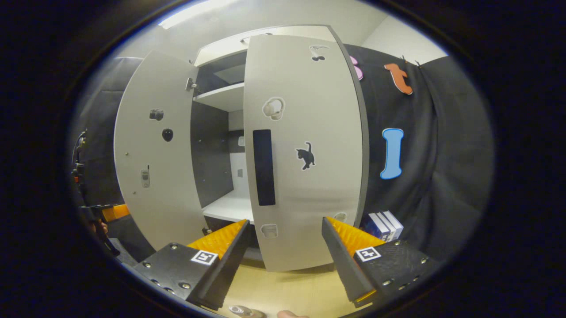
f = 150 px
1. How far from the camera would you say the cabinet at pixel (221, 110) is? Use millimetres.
Its depth is about 519 millimetres.
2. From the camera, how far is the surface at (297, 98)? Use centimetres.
I'd say 26.6 centimetres.
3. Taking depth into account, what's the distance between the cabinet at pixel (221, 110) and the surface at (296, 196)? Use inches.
I'd say 19.4 inches.
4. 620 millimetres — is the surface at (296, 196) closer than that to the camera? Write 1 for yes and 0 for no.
1
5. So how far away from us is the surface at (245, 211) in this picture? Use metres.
Close to 0.441 metres.
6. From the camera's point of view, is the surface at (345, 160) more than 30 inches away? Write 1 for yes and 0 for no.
0
